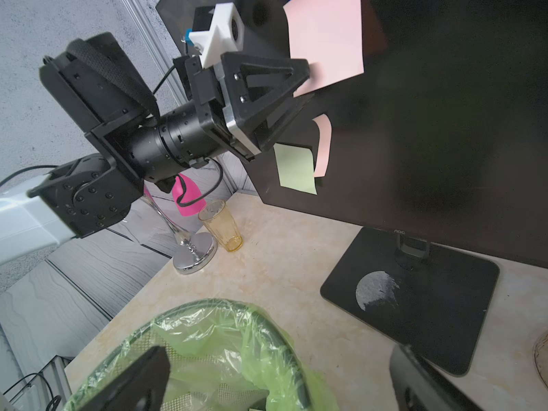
The distance from the gripper fingertips to the pink sticky note located at (324, 23) is what in cm? Roughly is fine. 23 cm.
Which way is the green sticky note located at (295, 164) from the fingertips, left or right, and how far in cm? Roughly is fine. 2 cm right.
what's the forward distance to the green sticky note located at (295, 164) from the fingertips along the approach axis
Give it in cm. Roughly is fine. 29 cm.
